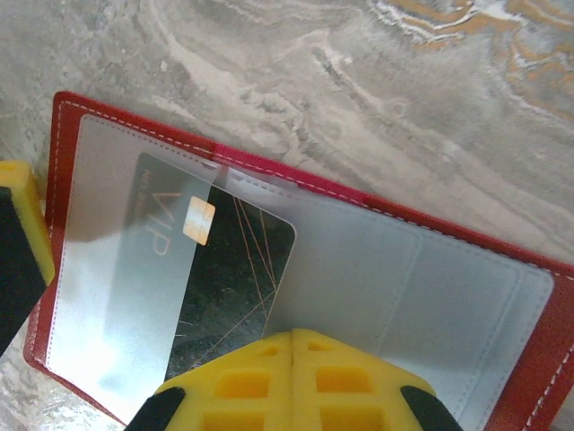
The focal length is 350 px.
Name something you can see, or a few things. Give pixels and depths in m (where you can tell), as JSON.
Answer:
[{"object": "red card holder", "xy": [560, 359]}, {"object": "black credit card", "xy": [233, 287], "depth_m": 0.104}]

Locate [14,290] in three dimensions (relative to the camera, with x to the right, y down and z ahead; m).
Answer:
(-0.077, 0.021, 0.097)

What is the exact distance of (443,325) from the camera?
3.43 inches

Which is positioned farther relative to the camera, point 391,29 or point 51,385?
point 51,385

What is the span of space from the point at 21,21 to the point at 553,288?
6.76 inches

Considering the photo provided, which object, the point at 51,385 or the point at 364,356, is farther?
the point at 51,385

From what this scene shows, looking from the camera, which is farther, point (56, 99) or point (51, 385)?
point (51, 385)

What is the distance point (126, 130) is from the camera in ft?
0.35

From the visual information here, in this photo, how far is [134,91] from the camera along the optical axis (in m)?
0.11

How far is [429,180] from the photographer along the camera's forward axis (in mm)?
85

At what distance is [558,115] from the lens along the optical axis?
0.245 feet

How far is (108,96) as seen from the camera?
0.11 metres

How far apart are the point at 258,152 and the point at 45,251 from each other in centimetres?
7.2

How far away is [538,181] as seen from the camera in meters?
0.08

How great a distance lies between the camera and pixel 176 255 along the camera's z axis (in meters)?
0.11

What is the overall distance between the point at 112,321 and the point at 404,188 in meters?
0.11

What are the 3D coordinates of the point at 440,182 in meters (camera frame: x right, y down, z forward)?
(0.037, -0.008, 0.084)

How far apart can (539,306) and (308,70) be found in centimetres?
7.9
